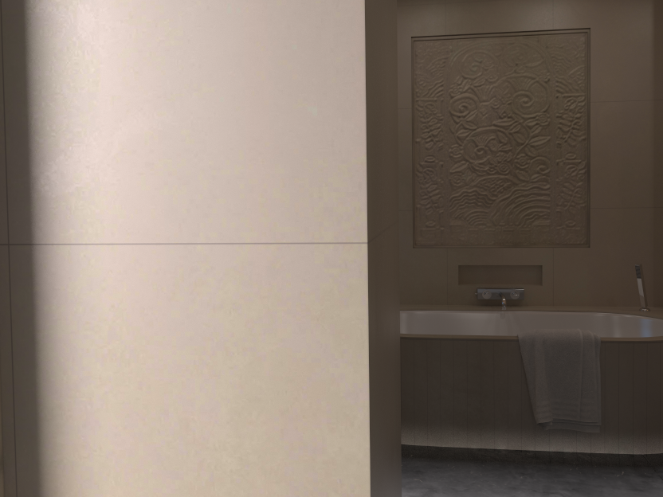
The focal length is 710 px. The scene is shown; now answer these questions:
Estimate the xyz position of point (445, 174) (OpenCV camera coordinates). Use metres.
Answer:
(0.72, -0.46, 4.45)

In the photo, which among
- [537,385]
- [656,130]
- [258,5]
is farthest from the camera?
[656,130]

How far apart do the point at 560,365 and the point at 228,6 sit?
9.48ft

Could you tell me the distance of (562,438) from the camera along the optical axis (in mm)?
3397

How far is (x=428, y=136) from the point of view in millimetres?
4446

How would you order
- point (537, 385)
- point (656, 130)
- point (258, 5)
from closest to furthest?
point (258, 5)
point (537, 385)
point (656, 130)

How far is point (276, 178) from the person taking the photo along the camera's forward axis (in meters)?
0.84

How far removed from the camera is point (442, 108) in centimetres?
442

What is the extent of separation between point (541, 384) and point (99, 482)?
8.91ft

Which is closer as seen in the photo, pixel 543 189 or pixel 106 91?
pixel 106 91

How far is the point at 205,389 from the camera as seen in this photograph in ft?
2.87

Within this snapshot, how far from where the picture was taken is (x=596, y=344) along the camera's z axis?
3.32 m

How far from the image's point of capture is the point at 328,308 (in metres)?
0.85

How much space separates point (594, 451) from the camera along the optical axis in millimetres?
3382

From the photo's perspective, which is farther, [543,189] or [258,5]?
[543,189]

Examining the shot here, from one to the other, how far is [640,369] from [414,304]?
1.50 meters

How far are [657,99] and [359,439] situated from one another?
4.03 meters

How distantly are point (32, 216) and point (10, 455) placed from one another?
31cm

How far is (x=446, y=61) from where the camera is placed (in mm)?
4396

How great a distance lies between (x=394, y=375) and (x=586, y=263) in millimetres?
3270

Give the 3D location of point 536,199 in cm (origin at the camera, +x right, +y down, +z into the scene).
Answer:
(127, -30, 438)

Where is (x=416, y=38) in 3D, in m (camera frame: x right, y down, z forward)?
(0.53, -1.32, 4.40)

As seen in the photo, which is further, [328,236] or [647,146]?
[647,146]
